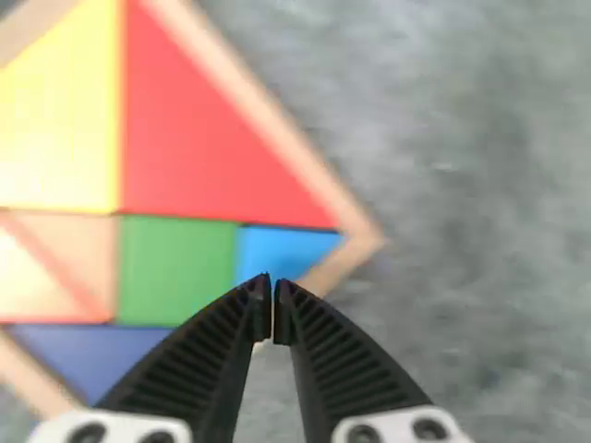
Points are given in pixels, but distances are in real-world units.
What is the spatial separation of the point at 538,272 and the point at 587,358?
1.69 inches

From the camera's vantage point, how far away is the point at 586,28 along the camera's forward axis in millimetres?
150

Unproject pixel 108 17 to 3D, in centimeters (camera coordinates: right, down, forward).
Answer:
(-5.5, -6.0, 12.7)

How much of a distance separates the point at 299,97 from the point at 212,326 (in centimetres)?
8.2

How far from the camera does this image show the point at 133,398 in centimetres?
8.0

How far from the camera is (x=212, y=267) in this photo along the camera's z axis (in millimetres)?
136

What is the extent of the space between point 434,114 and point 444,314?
7.3 cm

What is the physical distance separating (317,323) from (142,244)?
63 millimetres

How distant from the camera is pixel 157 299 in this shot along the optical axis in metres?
0.134

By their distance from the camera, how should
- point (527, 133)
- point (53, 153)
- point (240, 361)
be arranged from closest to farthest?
point (240, 361) < point (53, 153) < point (527, 133)

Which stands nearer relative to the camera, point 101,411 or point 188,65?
point 101,411

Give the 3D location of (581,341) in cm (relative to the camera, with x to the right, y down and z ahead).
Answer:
(11.4, 4.9, 16.4)

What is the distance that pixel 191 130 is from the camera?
0.435 feet

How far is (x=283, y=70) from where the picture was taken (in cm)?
14.1

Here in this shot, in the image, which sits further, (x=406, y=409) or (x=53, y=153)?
(x=53, y=153)

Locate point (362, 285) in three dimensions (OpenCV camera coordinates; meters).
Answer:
(0.026, 0.025, 0.152)

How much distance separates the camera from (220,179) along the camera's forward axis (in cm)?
13.4

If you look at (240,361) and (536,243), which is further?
(536,243)

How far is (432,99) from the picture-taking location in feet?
0.484

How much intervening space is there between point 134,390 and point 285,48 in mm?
112

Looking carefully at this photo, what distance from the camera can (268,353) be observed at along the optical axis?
0.149 meters

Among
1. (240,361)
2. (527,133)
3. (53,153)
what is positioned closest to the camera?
(240,361)

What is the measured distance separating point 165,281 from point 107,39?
76mm
